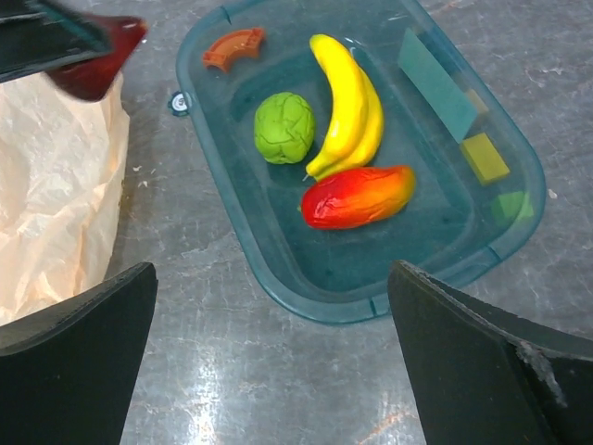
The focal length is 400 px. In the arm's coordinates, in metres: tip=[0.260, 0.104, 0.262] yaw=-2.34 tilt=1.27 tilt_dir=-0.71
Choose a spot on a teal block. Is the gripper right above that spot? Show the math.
Teal block: pixel (447, 99)
Spot straight below the gripper: (323, 339)
Offset right in the picture ≈ 0.134 m
Offset up in the picture ≈ 0.214 m
Picture right, in the arm's axes = (cos(yaw), sin(yaw)) = (cos(-2.34), sin(-2.34)) = (-0.696, -0.718)
Picture up, in the arm's axes = (-sin(yaw), cos(yaw)) = (0.718, -0.696)
Move = offset right × picture right + offset up × picture up = 0.134 × (-0.696, -0.718) + 0.214 × (0.718, -0.696) = (0.060, -0.245) m
Goal = tip + move = (0.260, 0.104) + (0.060, -0.245) = (0.320, -0.141) m
Length of the move = √(0.060² + (-0.245)²) = 0.252 m
Lined up (within 0.02 m)? 0.252 ≥ 0.02, so no
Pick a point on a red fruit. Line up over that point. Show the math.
Red fruit: pixel (84, 79)
Spot straight below the gripper: (323, 339)
Offset right in the picture ≈ -0.108 m
Offset up in the picture ≈ 0.116 m
Picture right, in the arm's axes = (cos(yaw), sin(yaw)) = (cos(-2.34), sin(-2.34)) = (-0.696, -0.718)
Picture up, in the arm's axes = (-sin(yaw), cos(yaw)) = (0.718, -0.696)
Move = offset right × picture right + offset up × picture up = -0.108 × (-0.696, -0.718) + 0.116 × (0.718, -0.696) = (0.158, -0.003) m
Goal = tip + move = (0.260, 0.104) + (0.158, -0.003) = (0.418, 0.101) m
Length of the move = √(0.158² + (-0.003)²) = 0.158 m
Already lined up (within 0.02 m)? 0.158 ≥ 0.02, so no
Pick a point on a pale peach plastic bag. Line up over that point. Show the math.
Pale peach plastic bag: pixel (13, 169)
Spot straight below the gripper: (323, 339)
Offset right in the picture ≈ -0.304 m
Offset up in the picture ≈ 0.165 m
Picture right, in the arm's axes = (cos(yaw), sin(yaw)) = (cos(-2.34), sin(-2.34)) = (-0.696, -0.718)
Picture up, in the arm's axes = (-sin(yaw), cos(yaw)) = (0.718, -0.696)
Move = offset right × picture right + offset up × picture up = -0.304 × (-0.696, -0.718) + 0.165 × (0.718, -0.696) = (0.330, 0.103) m
Goal = tip + move = (0.260, 0.104) + (0.330, 0.103) = (0.590, 0.207) m
Length of the move = √(0.330² + 0.103²) = 0.346 m
Already lined up (within 0.02 m)? 0.346 ≥ 0.02, so no
